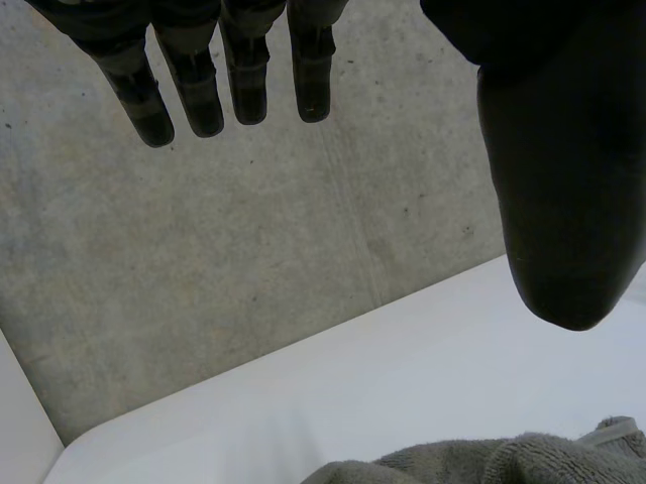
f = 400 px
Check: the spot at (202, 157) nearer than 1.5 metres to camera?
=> Yes
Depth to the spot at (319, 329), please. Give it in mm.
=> 713
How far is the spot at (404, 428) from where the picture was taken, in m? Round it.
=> 0.41
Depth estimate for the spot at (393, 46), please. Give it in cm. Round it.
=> 68
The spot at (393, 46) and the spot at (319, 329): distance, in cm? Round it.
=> 51
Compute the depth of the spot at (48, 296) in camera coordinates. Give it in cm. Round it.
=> 60
